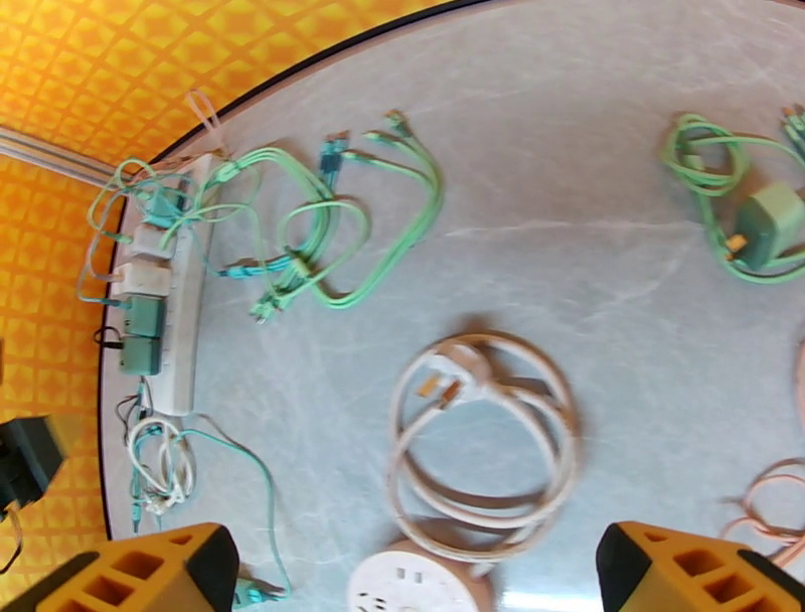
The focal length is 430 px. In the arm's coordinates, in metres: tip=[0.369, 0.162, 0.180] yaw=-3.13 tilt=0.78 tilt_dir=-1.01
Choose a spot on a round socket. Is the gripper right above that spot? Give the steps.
Round socket: pixel (404, 590)
Going straight down, the gripper lands at: (551, 452)
Offset right in the image ≈ -0.087 m
Offset up in the image ≈ -0.095 m
Image right, in the arm's axes = (cos(yaw), sin(yaw)) = (cos(-3.13), sin(-3.13)) = (-1.000, -0.012)
Image up, in the arm's axes = (-sin(yaw), cos(yaw)) = (0.012, -1.000)
Move = offset right × image right + offset up × image up = -0.087 × (-1.000, -0.012) + (-0.095) × (0.012, -1.000) = (0.086, 0.096) m
New position = tip + move = (0.369, 0.162) + (0.086, 0.096) = (0.455, 0.258) m
Length of the move = √(0.086² + 0.096²) = 0.129 m
Lined up (within 0.02 m)? 0.129 ≥ 0.02, so no
